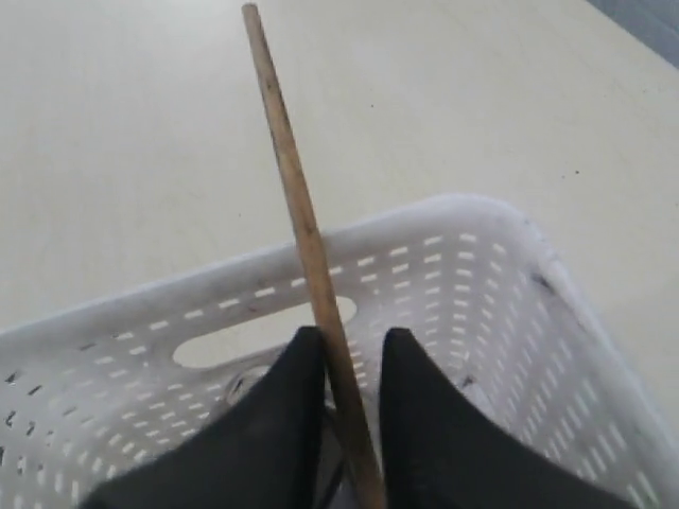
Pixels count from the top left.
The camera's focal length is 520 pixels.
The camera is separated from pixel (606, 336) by 10.6 centimetres.
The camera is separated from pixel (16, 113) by 34.7 centimetres.
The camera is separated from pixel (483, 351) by 17.0 centimetres.
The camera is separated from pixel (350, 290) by 14.6 centimetres.
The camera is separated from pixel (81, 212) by 28.1 centimetres.
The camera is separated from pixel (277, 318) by 22.4 centimetres.
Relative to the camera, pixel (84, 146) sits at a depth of 31.5 centimetres.
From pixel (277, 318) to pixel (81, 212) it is 13.4 centimetres.
